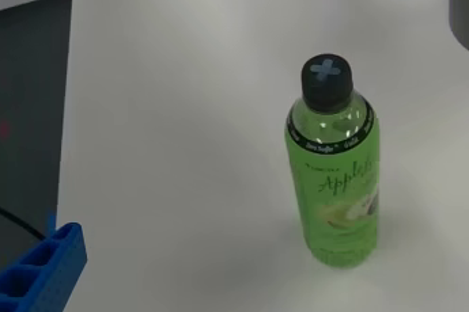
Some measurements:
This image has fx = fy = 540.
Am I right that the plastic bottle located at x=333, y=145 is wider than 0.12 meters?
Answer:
no
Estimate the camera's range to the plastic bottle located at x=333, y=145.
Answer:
Estimated at 0.331 meters.
